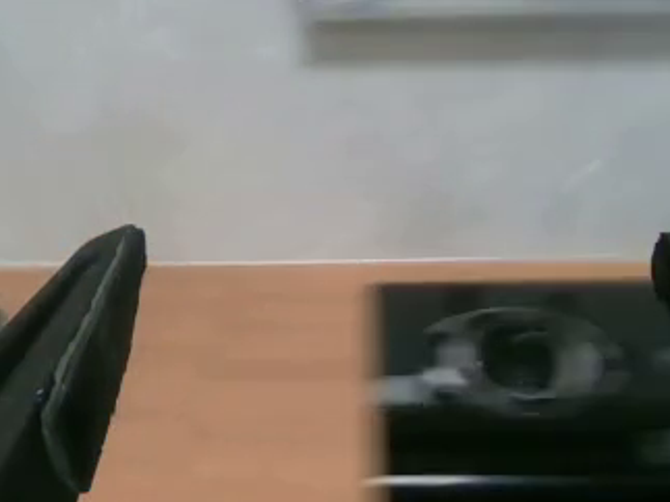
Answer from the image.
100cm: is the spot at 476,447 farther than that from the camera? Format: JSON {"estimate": false}
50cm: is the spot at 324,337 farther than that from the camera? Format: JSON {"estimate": true}
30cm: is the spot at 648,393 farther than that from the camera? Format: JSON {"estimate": true}
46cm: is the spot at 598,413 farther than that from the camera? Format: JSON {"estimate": true}
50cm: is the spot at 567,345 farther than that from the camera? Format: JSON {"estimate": true}
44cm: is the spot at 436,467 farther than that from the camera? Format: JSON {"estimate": true}
